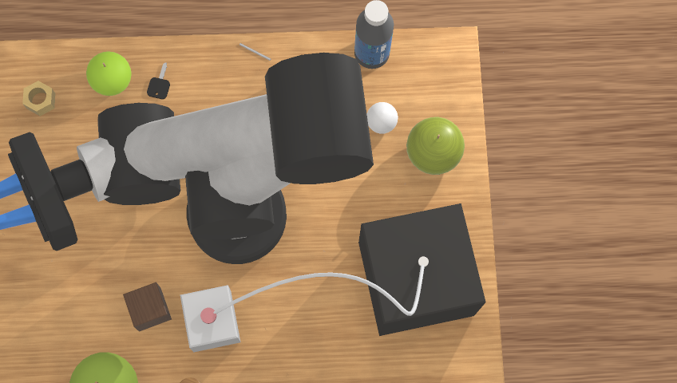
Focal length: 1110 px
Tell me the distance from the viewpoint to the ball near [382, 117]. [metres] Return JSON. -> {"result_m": 1.48}
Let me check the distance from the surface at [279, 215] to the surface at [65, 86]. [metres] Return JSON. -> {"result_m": 0.36}
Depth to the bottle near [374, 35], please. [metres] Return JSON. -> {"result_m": 1.44}
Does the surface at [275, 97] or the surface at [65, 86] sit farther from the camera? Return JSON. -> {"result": "surface at [65, 86]"}
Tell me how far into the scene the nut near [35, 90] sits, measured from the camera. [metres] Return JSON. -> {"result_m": 1.51}
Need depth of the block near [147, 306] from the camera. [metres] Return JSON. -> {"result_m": 1.41}
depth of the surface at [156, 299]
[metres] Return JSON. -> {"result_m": 1.41}
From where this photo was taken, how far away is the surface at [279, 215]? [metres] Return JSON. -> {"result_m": 1.45}
